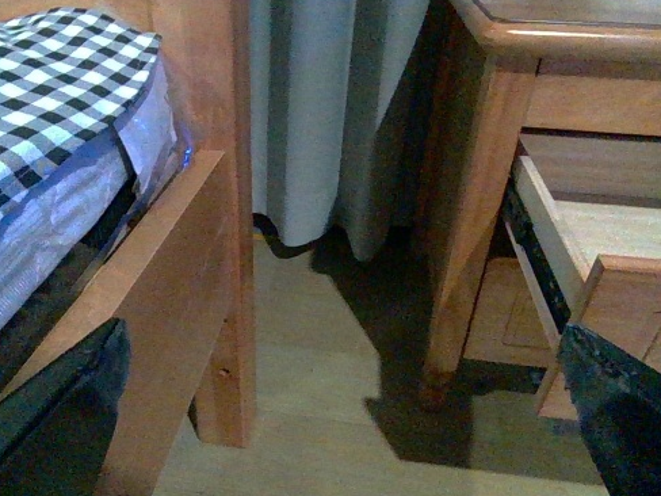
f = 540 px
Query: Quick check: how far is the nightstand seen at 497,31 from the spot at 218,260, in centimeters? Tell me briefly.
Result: ~28.6 cm
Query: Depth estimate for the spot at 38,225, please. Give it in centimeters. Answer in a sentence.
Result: That's 23.8 cm.
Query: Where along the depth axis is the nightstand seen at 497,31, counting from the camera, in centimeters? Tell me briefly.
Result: Close to 42.7 cm.
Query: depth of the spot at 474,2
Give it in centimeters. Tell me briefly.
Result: Estimated at 49.9 cm.
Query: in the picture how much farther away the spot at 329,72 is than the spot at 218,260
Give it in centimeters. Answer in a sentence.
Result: That's about 34.7 cm.
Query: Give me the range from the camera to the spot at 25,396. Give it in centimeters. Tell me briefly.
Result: Approximately 7.5 cm.
